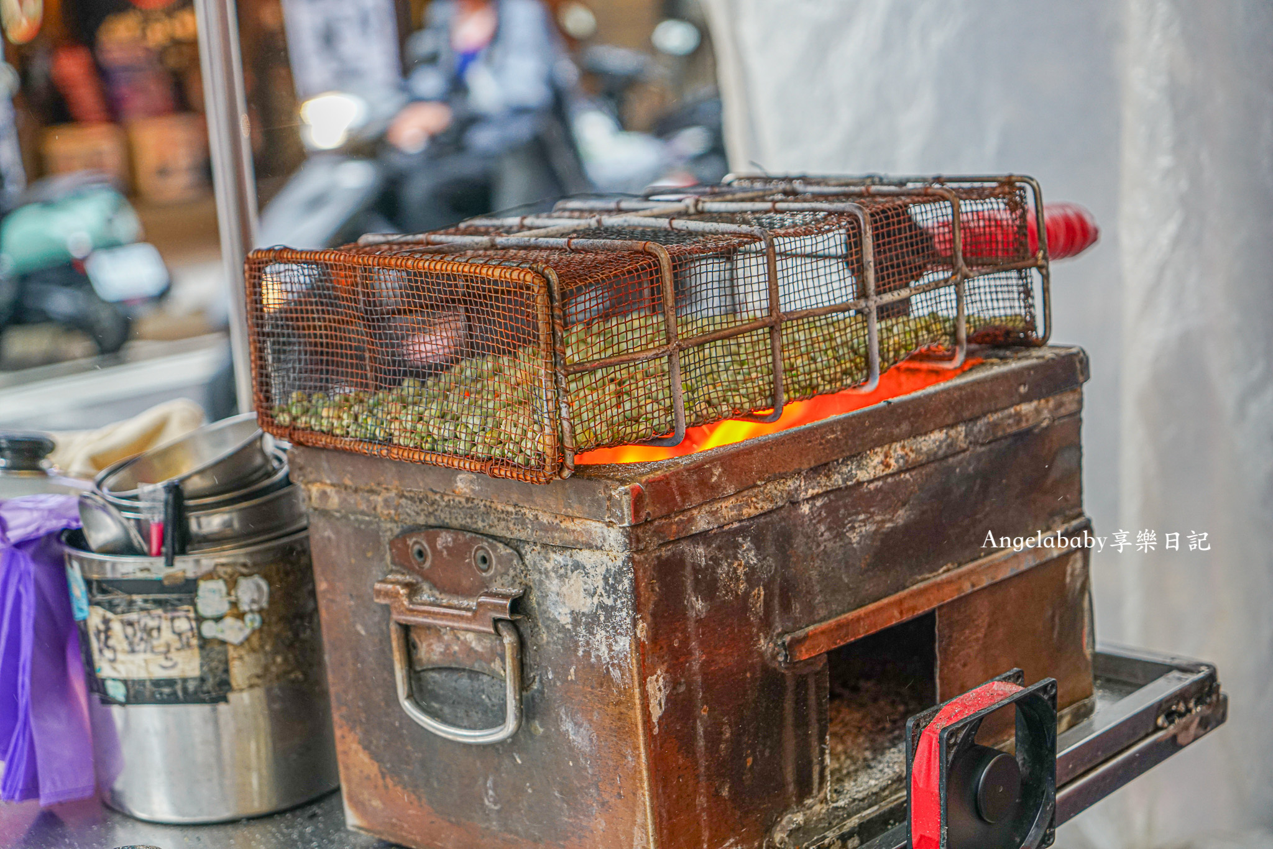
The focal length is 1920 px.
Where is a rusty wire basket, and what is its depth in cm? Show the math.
Pixel: (629, 319)
Endpoints: (253, 369), (1043, 255)
Span in the image = √((1043 − 253)² + (369 − 255)²) = 798 px
Physical span ≈ 54.6 cm
Depth = focal length × physical span ÷ span in the image = 1920 × 54.6 ÷ 798 = 131.4 cm
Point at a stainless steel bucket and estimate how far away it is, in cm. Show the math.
Pixel: (207, 679)
Endpoints: (160, 559), (261, 813)
Span in the image = √((261 − 160)² + (813 − 559)²) = 273 px
Physical span ≈ 20.9 cm
Depth = focal length × physical span ÷ span in the image = 1920 × 20.9 ÷ 273 = 147.0 cm
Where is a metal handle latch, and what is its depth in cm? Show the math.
Pixel: (459, 619)
Endpoints: (398, 575), (516, 732)
Span in the image = √((516 − 398)² + (732 − 575)²) = 196 px
Physical span ≈ 13.1 cm
Depth = focal length × physical span ÷ span in the image = 1920 × 13.1 ÷ 196 = 128.3 cm
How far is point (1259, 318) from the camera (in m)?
1.94
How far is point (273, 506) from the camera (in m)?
1.48
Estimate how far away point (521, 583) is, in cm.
126.4
